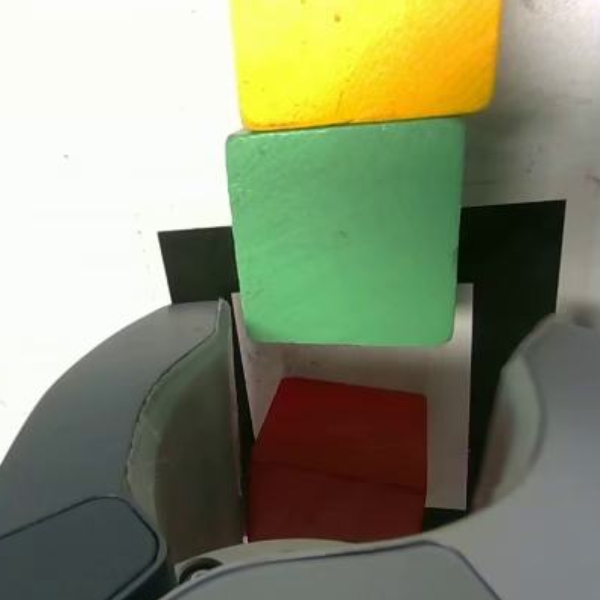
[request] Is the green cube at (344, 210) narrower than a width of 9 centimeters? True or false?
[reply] true
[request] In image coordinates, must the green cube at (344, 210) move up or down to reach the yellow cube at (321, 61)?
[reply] up
